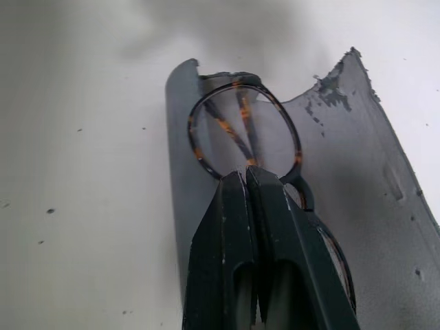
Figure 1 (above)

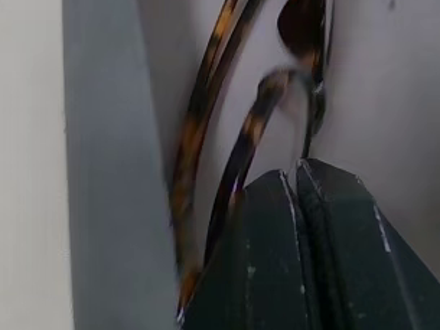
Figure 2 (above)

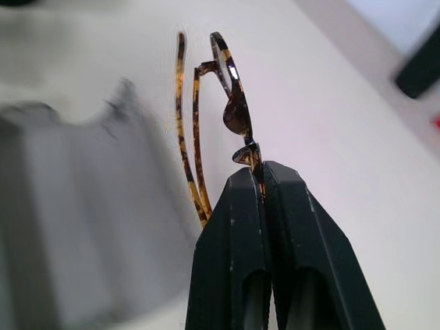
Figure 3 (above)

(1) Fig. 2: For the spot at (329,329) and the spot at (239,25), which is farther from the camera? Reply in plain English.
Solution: The spot at (239,25), I'd say.
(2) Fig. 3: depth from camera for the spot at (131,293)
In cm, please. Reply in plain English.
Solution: That's 18.7 centimetres.
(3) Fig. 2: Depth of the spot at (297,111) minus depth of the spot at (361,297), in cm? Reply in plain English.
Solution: The spot at (297,111) sits 6.1 centimetres further back.
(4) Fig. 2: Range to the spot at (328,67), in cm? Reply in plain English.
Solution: The depth is 13.1 centimetres.
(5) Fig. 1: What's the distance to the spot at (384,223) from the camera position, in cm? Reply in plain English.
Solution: Maybe 11.2 centimetres.
